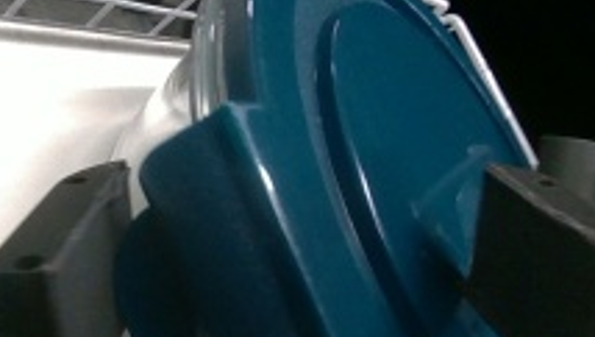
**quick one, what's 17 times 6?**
It's 102

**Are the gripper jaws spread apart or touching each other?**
Spread apart

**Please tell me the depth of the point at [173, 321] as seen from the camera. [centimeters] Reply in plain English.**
Looks like 9.4 centimeters.

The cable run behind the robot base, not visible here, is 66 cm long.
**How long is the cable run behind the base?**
The cable run behind the base is 66 cm long.

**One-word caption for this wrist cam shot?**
Grasping

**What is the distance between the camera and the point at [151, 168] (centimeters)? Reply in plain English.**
I'd estimate 8.3 centimeters.

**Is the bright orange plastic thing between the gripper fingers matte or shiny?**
It's dark teal-blue, and shiny.

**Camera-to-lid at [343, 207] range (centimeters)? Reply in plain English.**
Close to 9.7 centimeters.

